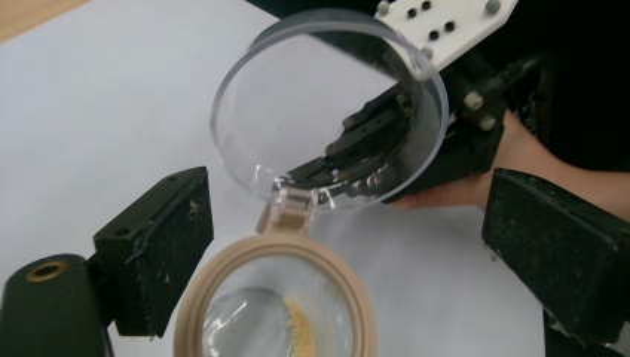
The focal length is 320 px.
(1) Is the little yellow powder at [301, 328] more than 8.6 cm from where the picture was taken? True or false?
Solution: true
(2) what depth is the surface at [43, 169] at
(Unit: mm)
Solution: 218 mm
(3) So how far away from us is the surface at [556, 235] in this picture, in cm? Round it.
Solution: 7 cm
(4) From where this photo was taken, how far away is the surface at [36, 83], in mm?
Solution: 250 mm
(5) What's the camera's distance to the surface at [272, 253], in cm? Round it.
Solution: 14 cm
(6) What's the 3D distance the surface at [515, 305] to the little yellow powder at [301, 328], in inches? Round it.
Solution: 7 in
